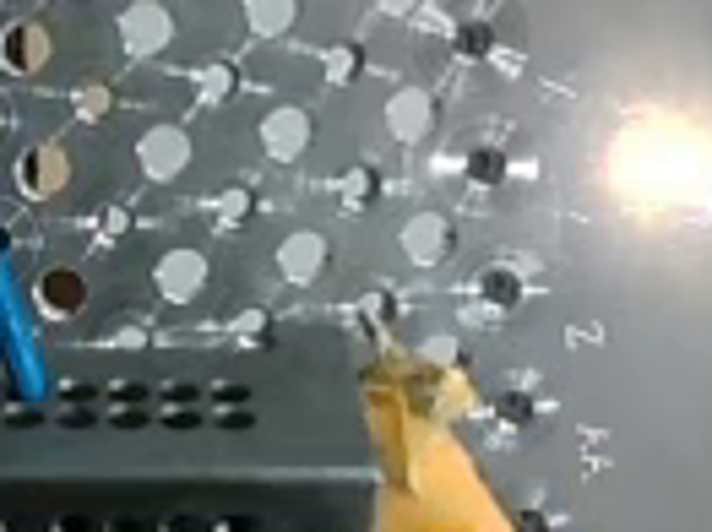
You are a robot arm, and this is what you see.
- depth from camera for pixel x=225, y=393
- About 121 millimetres.
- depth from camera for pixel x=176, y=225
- About 264 millimetres.
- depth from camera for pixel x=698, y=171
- About 276 millimetres.
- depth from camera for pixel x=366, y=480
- About 114 millimetres.
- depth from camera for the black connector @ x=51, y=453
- About 113 millimetres.
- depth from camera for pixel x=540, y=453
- About 277 millimetres.
